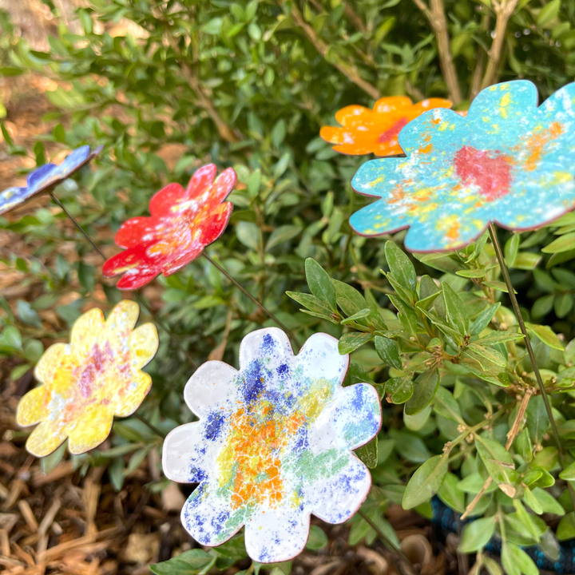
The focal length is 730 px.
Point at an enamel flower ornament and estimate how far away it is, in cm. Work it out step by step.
Position in the image: (272, 444)
Edges: (216, 545), (331, 337)
Size in pixels = √((331 - 216)² + (545 - 337)²) = 238 px
Actual size ≈ 8.1 cm
Depth = focal length × actual size / size in pixels = 730 × 8.1 / 238 = 24.8 cm
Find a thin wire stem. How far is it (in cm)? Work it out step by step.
Position in the image: (135, 292)
Edges: (50, 192), (197, 366)
Size in pixels = √((197 - 50)² + (366 - 192)²) = 228 px
Actual size ≈ 9.8 cm
Depth = focal length × actual size / size in pixels = 730 × 9.8 / 228 = 31.4 cm
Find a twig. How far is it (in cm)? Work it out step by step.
Position in the image: (508, 446)
Edges: (461, 520), (533, 389)
Size in pixels = √((533 - 461)² + (520 - 389)²) = 149 px
Actual size ≈ 5.5 cm
Depth = focal length × actual size / size in pixels = 730 × 5.5 / 149 = 26.9 cm
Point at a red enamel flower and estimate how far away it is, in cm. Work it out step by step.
Position in the image: (172, 229)
Edges: (105, 275), (235, 173)
Size in pixels = √((235 - 105)² + (275 - 173)²) = 165 px
Actual size ≈ 6.4 cm
Depth = focal length × actual size / size in pixels = 730 × 6.4 / 165 = 28.3 cm
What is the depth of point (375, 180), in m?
0.247
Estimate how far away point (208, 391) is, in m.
0.261
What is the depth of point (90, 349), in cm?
30.9
